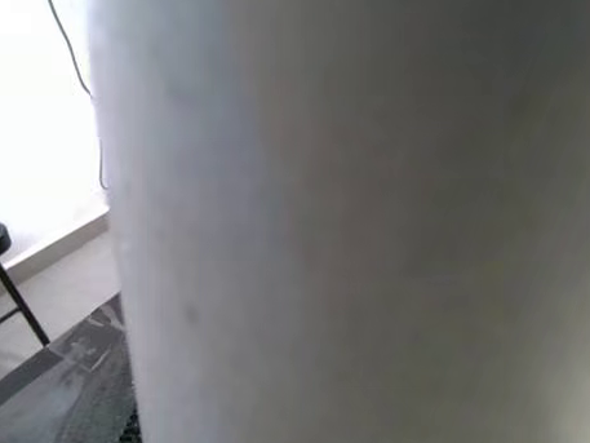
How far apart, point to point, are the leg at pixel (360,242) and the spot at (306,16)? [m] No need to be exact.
approximately 0.02m
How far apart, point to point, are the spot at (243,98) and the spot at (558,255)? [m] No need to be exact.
approximately 0.03m
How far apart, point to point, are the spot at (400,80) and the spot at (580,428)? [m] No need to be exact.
approximately 0.05m
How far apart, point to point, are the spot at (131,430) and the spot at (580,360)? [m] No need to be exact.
approximately 0.05m
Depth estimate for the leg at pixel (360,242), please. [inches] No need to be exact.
approximately 2in
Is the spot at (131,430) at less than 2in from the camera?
no
